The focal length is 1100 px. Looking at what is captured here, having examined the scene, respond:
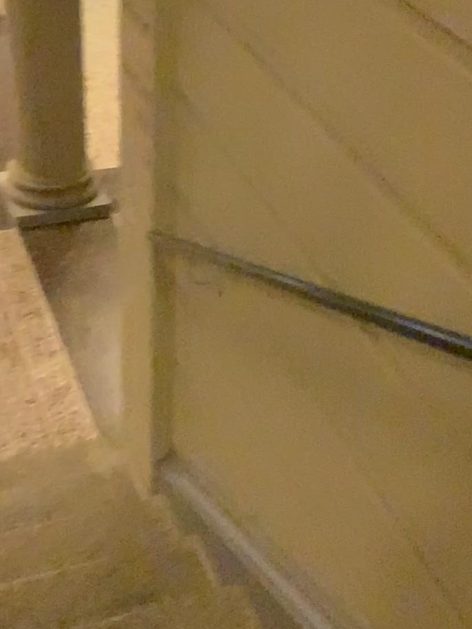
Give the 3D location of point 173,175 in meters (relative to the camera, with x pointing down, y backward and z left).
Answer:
(-0.36, -2.81, 0.16)

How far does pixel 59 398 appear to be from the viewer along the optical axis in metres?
4.76

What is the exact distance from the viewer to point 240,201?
2415 mm

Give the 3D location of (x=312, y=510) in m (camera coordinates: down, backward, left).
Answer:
(0.42, -2.36, -0.16)

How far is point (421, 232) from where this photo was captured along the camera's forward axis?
1.72 metres

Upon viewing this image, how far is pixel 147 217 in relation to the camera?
3.02 m

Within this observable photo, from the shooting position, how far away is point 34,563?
3.34 meters

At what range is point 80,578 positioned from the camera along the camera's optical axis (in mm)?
3214

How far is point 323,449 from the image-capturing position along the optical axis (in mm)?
2241

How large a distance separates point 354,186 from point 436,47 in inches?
14.9

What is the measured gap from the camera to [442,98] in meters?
1.59

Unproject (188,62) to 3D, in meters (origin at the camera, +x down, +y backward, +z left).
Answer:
(-0.59, -2.56, 0.11)

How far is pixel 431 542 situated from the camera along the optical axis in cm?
188
